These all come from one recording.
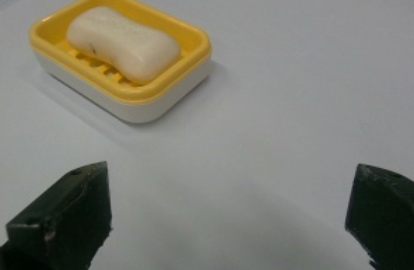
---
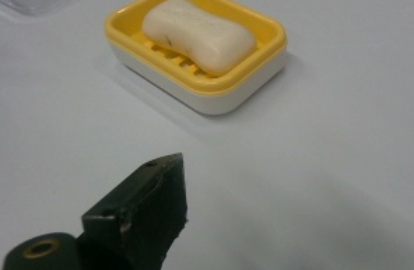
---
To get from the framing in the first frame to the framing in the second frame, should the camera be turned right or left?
left
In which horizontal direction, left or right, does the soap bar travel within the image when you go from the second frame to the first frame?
left
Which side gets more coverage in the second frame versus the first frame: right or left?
left
